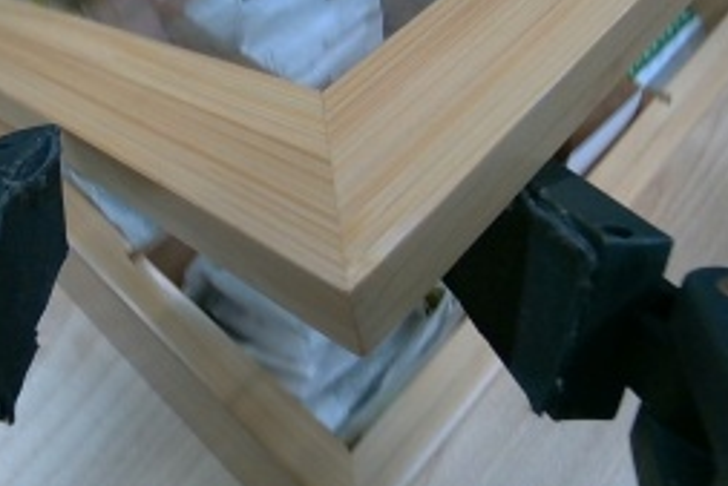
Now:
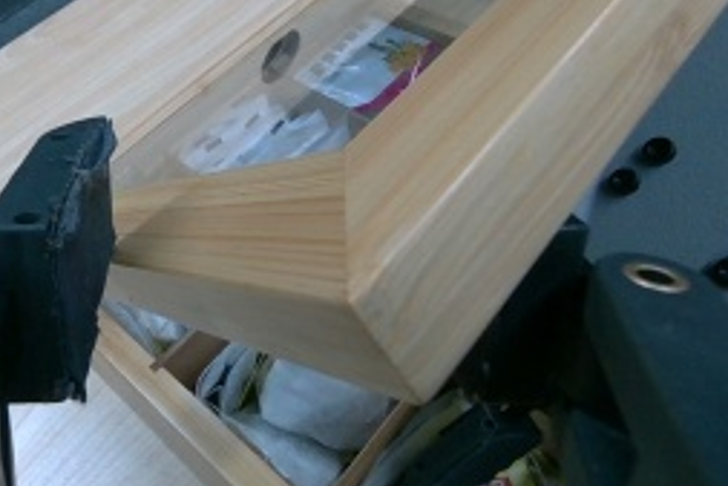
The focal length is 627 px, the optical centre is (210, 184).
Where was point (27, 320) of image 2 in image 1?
on the gripper
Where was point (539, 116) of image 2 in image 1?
moved
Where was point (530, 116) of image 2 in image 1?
moved
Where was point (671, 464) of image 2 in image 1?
on the gripper
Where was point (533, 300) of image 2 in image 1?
on the gripper
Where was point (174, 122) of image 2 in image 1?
out of view
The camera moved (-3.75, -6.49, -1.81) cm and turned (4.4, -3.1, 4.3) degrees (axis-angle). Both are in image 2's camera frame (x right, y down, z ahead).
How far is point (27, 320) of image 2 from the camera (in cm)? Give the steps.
Match in image 1: it moves with the camera, so can't triangulate
Depth by eye ≈ 8.3 cm
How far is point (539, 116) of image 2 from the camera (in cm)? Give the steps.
Match in image 1: it moved, so can't triangulate
Depth by eye ≈ 7.3 cm
